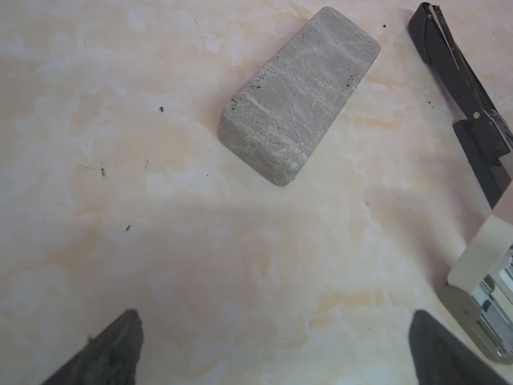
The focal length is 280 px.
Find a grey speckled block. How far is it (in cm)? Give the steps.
Pixel: (279, 116)
Edge pixels: (263, 66), (334, 119)
Size in pixels = √((334 - 263)² + (119 - 66)²) = 89 px
Physical size ≈ 6.3 cm
Depth = focal length · physical size / size in pixels = 280 · 6.3 / 89 = 19.8 cm
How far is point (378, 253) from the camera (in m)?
0.21
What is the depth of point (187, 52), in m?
0.24
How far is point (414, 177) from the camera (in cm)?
24.7
